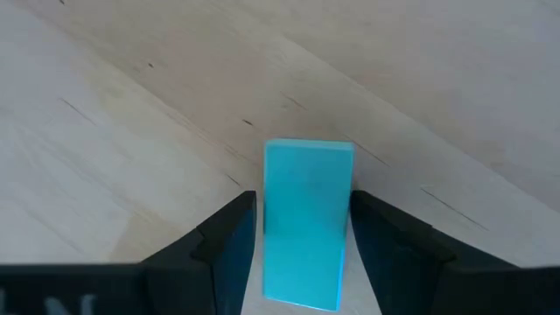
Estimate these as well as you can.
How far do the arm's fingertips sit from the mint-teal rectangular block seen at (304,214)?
1.3 cm.
